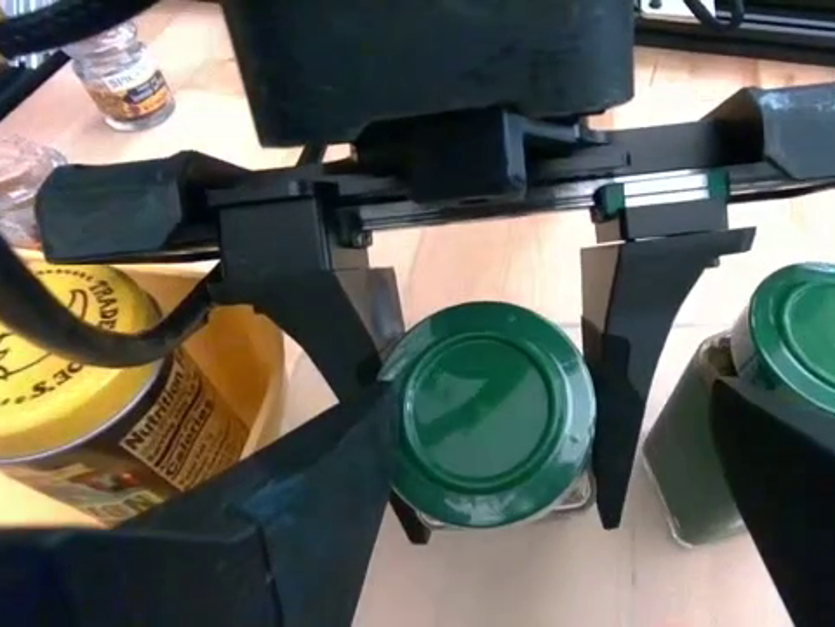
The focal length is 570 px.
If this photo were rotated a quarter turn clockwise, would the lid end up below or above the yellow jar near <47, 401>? Below.
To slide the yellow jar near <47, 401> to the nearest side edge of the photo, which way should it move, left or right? Left.
